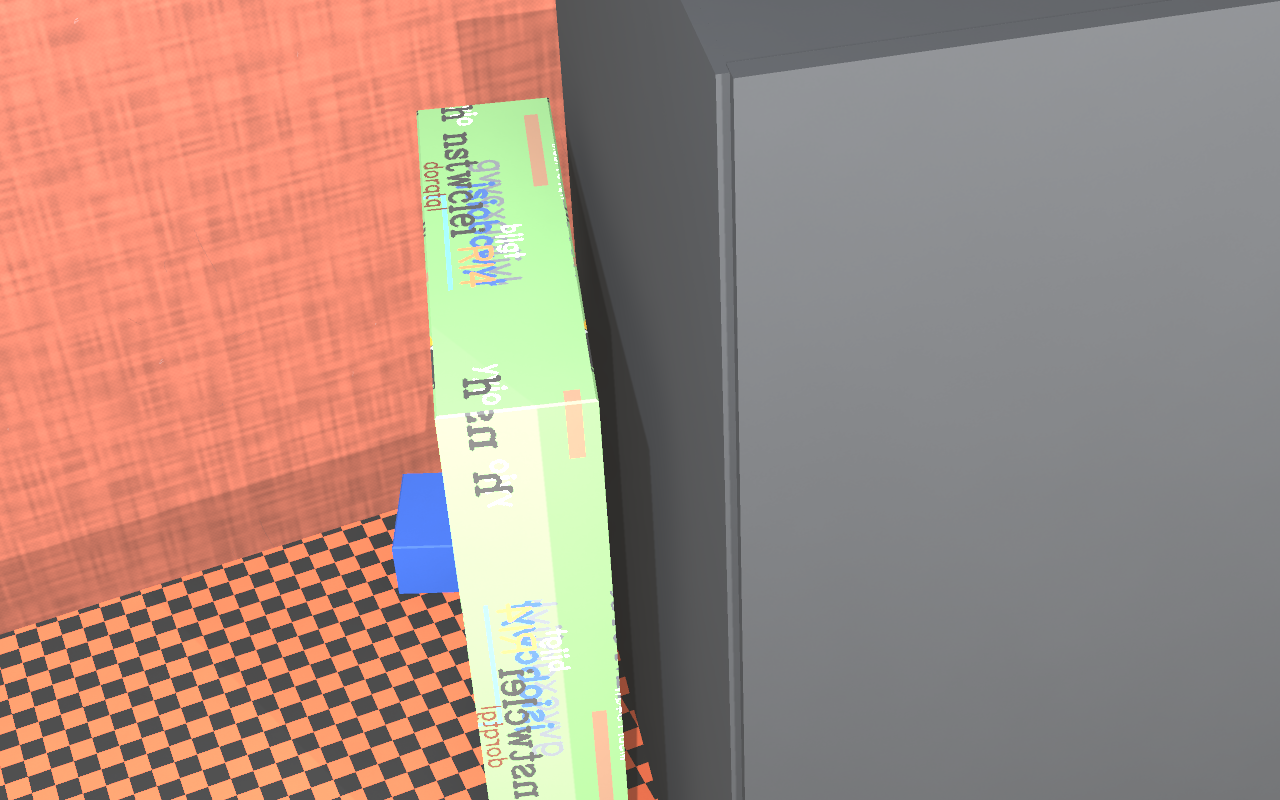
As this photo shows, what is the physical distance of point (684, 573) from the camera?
2.209 ft

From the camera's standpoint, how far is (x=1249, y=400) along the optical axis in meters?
0.58

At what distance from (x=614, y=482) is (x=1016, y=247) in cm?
34.8

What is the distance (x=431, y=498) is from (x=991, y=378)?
0.49m

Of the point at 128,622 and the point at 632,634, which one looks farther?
the point at 128,622

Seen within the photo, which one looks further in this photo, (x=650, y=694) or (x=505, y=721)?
(x=650, y=694)

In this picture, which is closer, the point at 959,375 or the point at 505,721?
the point at 959,375

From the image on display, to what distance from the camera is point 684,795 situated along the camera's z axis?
776 mm

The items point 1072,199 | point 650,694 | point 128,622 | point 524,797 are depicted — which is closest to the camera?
point 1072,199

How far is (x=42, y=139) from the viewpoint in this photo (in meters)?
1.10

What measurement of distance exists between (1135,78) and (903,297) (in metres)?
0.08

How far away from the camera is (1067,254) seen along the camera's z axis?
1.735 ft

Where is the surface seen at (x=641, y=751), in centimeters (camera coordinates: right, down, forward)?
(0.1, 16.0, 89.8)

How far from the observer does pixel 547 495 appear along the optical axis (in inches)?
25.94

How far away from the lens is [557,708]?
0.72 m

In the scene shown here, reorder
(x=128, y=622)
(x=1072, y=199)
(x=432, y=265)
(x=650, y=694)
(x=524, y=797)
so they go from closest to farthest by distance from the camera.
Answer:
(x=1072, y=199) → (x=432, y=265) → (x=524, y=797) → (x=650, y=694) → (x=128, y=622)

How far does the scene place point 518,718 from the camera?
725 mm

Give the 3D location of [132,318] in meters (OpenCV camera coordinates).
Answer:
(-0.307, -0.049, 1.195)

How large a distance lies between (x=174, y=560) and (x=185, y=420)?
0.375 feet

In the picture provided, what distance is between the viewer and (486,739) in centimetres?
73.0

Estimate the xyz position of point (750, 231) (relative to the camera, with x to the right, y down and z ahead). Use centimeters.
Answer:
(2.8, -4.3, 50.3)

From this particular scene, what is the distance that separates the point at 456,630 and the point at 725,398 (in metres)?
0.45

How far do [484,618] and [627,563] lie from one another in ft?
0.53
